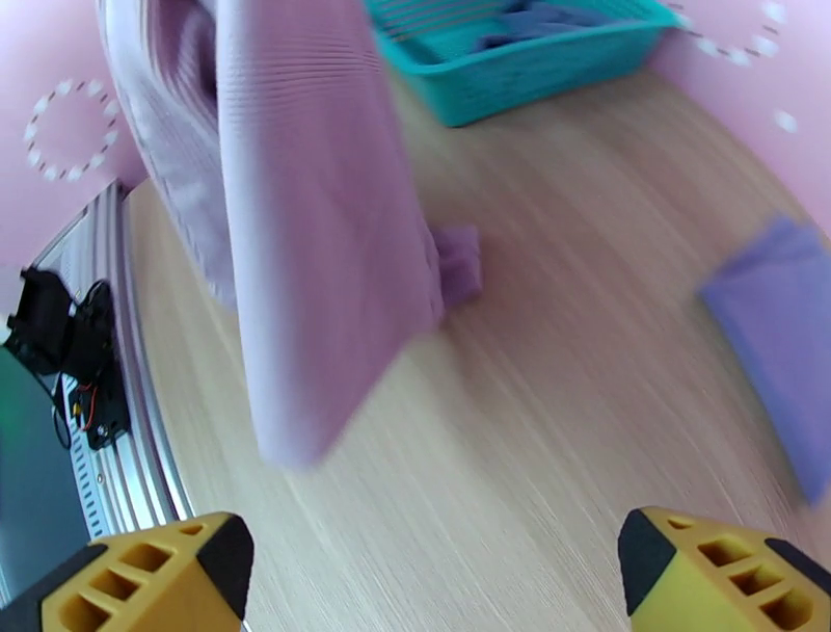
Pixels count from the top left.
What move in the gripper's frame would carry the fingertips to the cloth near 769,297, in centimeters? Right 28.7 centimeters, then down 2.2 centimeters, then forward 20.6 centimeters
